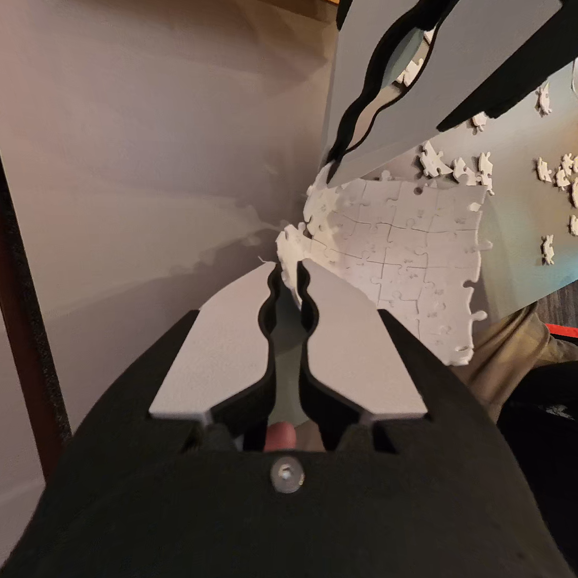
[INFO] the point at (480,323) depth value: 28.2cm
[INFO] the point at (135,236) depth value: 13.5cm
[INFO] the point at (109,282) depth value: 12.9cm
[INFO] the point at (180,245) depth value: 14.5cm
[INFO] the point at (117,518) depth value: 4.4cm
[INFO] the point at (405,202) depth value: 17.1cm
